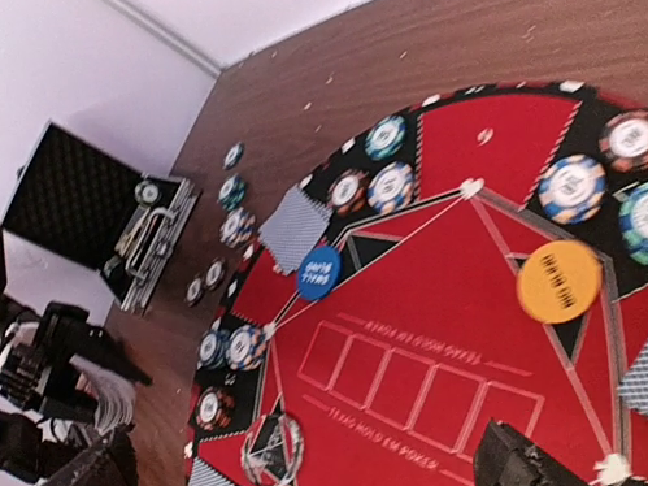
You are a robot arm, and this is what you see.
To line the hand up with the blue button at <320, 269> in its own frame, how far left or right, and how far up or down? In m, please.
right: 0.012, then down: 0.095
